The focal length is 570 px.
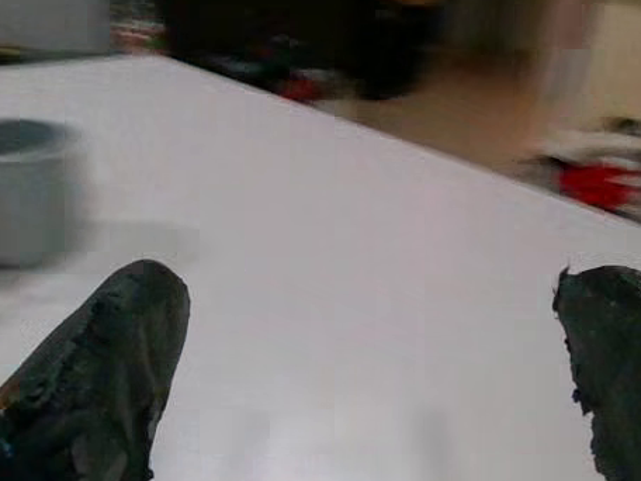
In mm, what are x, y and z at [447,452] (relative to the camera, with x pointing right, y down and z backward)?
(58, 96, -260)

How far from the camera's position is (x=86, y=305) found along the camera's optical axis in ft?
0.257

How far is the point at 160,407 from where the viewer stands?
9.0cm

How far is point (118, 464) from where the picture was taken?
0.235 ft

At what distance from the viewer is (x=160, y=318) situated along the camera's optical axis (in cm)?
8.8

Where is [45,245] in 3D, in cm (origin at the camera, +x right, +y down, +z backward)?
(-17.6, 0.3, -37.1)

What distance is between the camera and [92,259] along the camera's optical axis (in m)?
0.369

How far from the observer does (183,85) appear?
2.755 feet

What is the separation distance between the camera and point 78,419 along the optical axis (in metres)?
0.065

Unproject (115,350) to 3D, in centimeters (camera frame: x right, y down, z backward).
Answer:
(-2.6, 1.4, -7.4)

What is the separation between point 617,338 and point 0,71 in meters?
0.934

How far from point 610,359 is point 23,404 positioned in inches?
3.02

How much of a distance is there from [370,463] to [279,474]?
4.1cm

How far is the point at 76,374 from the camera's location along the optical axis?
0.067 metres

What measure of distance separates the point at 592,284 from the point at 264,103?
0.757 metres

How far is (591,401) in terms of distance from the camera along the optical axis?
9.0cm
